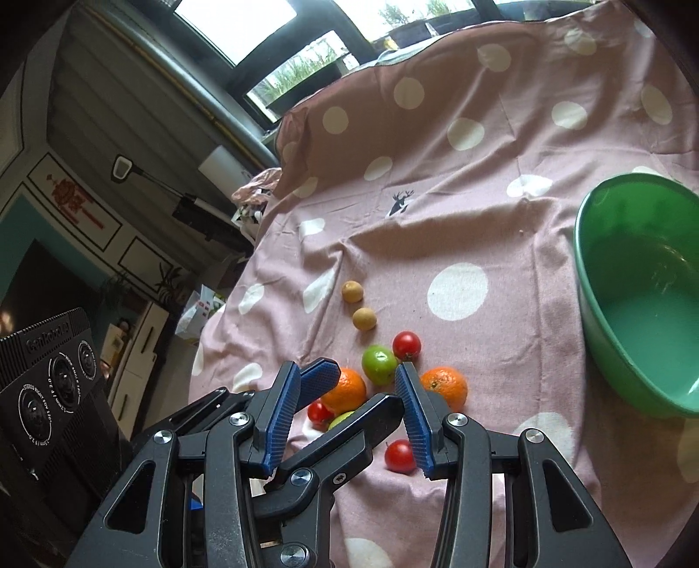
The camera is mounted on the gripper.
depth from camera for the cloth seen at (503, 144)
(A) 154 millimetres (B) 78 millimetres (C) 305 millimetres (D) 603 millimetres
C
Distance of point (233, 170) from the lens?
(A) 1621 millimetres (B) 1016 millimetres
B
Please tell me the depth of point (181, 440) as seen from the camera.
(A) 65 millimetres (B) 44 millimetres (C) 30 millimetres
A
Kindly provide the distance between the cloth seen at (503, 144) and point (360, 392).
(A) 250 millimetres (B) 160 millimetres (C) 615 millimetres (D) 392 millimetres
D
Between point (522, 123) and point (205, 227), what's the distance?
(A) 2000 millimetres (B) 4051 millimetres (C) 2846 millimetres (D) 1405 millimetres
D
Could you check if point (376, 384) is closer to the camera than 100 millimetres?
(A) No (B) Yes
A
